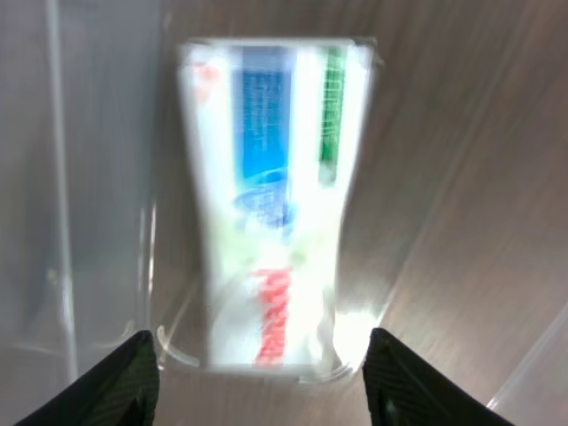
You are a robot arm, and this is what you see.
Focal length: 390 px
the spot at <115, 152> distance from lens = 0.147 m.
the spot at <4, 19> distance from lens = 0.124 m.
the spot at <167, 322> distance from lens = 0.191 m.
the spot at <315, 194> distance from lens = 0.117 m.
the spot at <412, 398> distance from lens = 0.069 m.
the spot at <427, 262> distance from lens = 0.174 m.
